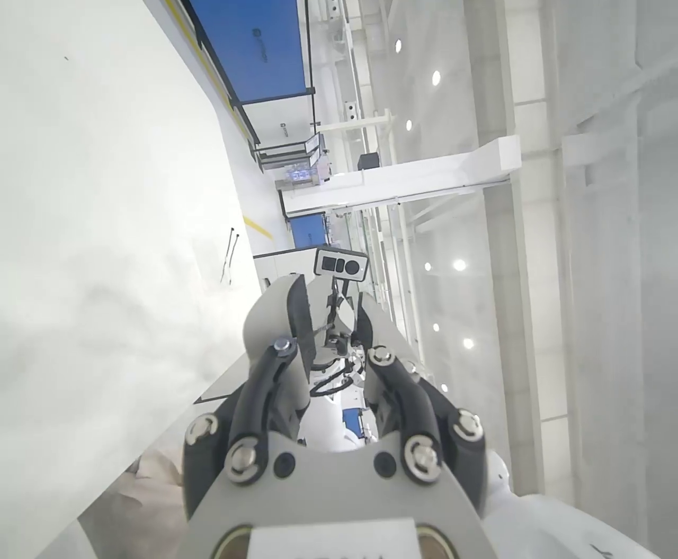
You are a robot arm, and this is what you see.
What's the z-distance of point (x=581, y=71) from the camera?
2.533 metres
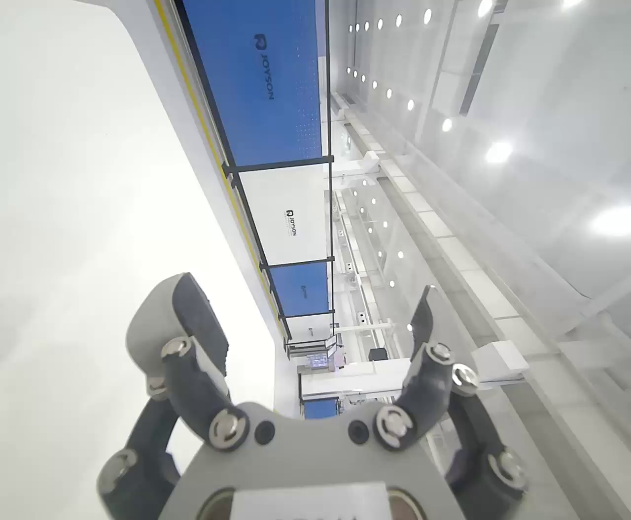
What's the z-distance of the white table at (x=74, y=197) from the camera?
0.201 metres
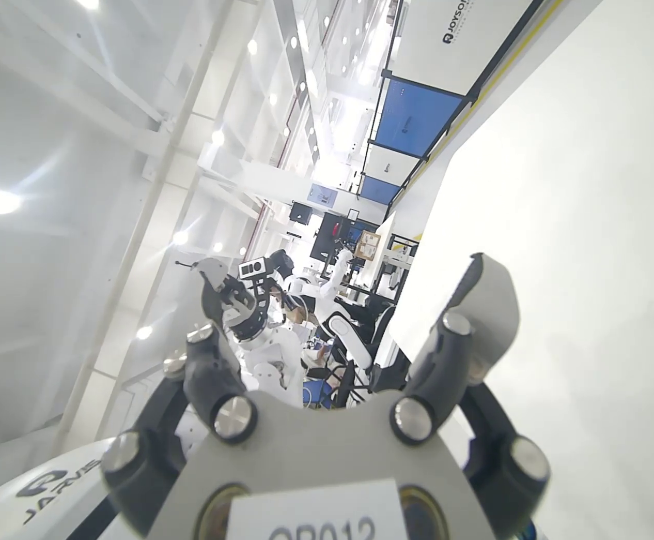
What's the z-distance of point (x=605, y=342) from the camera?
0.173 metres
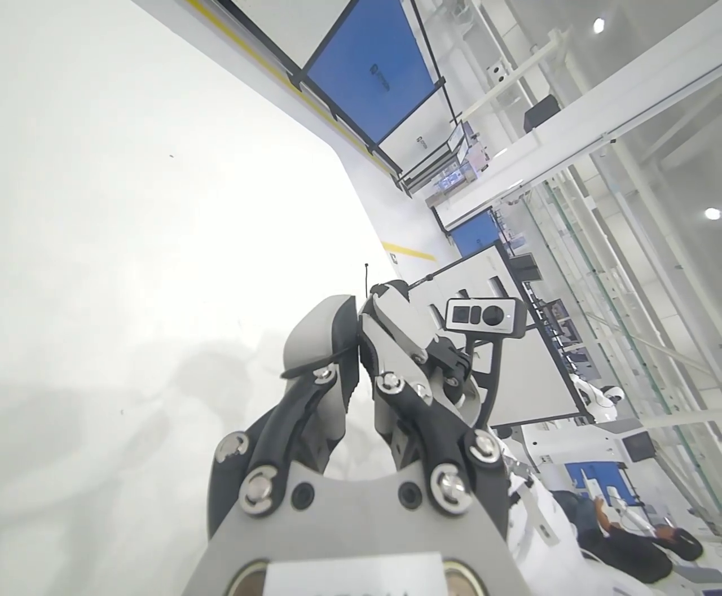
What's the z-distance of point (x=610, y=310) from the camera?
3.901 metres
